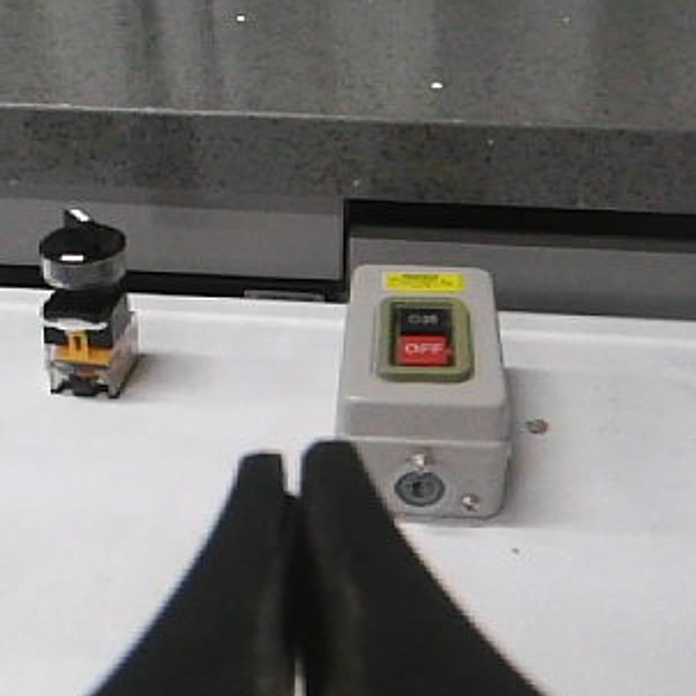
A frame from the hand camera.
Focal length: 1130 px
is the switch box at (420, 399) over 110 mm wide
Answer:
No
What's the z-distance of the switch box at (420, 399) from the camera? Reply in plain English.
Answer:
From where the picture was taken, the switch box at (420, 399) is about 379 mm away.
